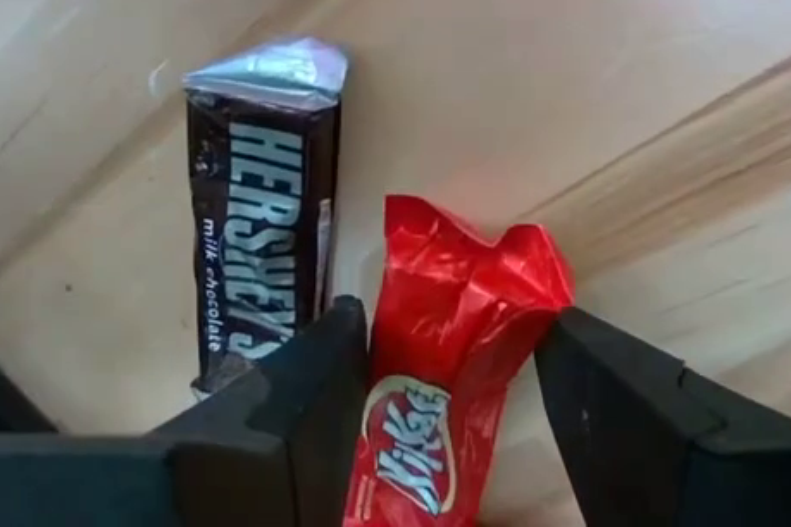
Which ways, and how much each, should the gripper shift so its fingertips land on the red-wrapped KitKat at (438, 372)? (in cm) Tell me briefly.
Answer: Travel 0.4 centimetres left, 0.1 centimetres down and 1.6 centimetres back.
